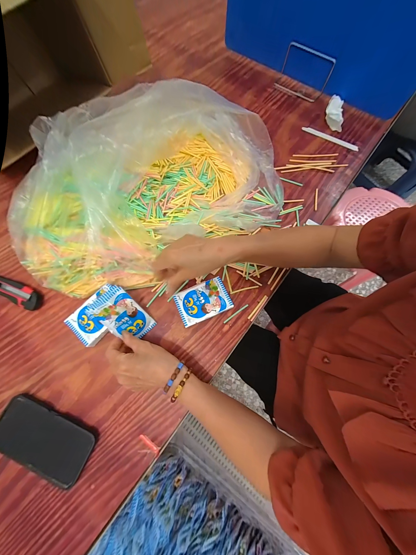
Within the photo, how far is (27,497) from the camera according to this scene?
0.292m

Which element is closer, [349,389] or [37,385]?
[349,389]

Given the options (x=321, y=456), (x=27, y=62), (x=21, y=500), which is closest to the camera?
(x=321, y=456)

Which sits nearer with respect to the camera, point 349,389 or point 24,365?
point 349,389

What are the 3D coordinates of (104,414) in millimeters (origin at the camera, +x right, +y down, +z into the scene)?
(-185, 243, 325)

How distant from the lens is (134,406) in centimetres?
33.2

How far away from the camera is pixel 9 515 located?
0.283m

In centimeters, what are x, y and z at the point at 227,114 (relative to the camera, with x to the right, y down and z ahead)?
(4.3, -37.8, 42.9)

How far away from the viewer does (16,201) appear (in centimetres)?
34.9

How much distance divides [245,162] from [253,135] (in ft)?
0.184

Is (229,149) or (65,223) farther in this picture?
(229,149)

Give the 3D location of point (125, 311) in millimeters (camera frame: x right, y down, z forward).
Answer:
(-154, 63, 339)

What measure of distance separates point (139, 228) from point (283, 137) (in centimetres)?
50.2

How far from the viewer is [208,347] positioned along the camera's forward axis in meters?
0.363

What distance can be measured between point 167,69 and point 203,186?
0.617 metres

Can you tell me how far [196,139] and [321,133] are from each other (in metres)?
0.368

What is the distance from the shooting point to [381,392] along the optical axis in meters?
0.201

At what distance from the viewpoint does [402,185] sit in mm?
1027

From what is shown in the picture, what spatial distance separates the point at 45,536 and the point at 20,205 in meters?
0.550

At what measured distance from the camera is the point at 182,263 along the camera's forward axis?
286mm

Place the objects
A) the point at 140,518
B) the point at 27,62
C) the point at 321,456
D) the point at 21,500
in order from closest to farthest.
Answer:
the point at 321,456 < the point at 21,500 < the point at 140,518 < the point at 27,62

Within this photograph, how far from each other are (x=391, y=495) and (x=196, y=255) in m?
0.291

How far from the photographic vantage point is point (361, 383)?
0.227m
